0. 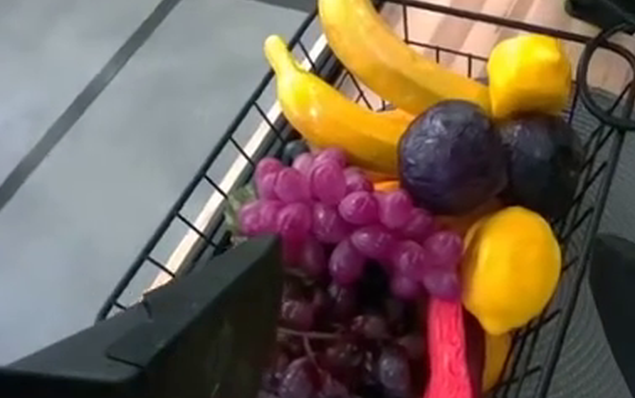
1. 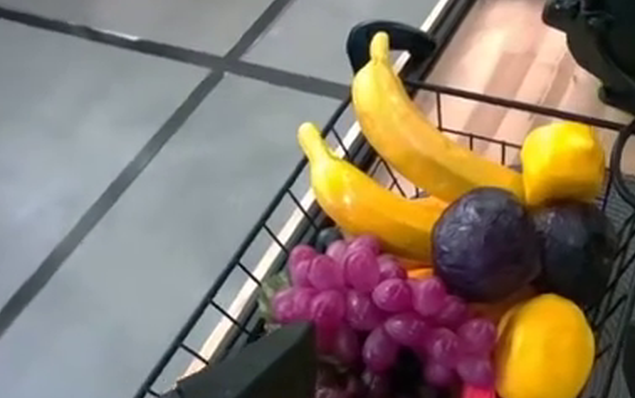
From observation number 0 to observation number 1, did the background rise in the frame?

no

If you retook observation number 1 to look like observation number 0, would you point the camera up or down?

down

